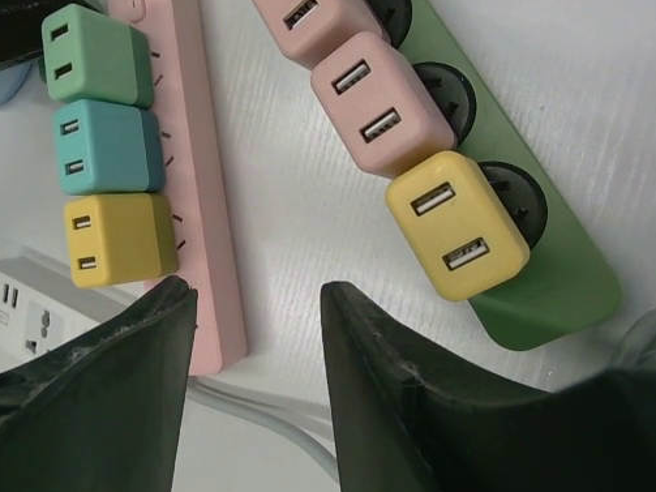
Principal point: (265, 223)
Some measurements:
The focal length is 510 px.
Estimate the position of the green power strip with respect to the gripper's fingertips: three numbers x, y, z in centimeters, camera axes x right, y down, z forward. -> (10.3, 0.4, 2.1)
How far is the yellow USB plug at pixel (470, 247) from the closed-fingertip point along each camera axis (x right, y down, z forward)? Report x, y, z in centimeters, measured from the fingertips. -> (6.1, -1.2, -0.4)
